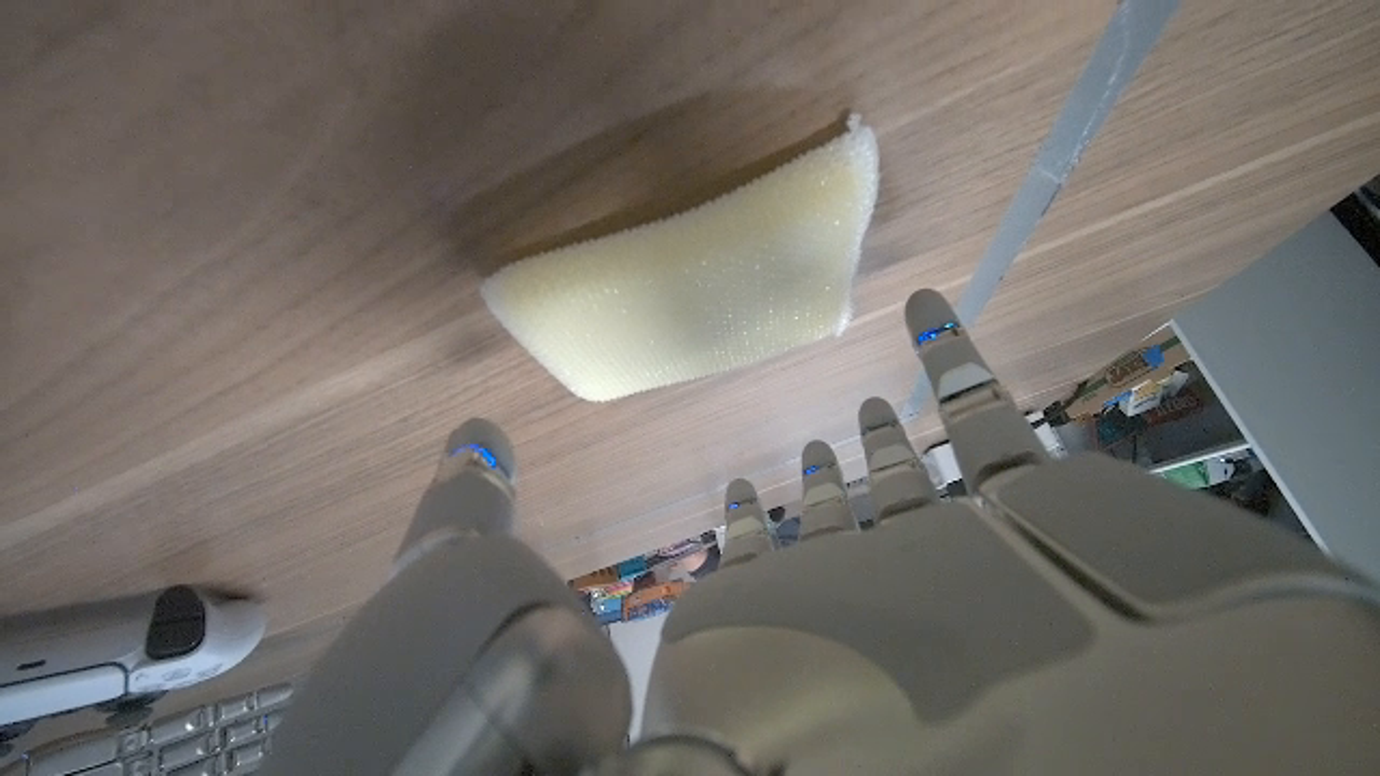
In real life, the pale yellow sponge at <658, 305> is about 10.6 cm long.
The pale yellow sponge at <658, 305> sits 14.0 cm from the camera.
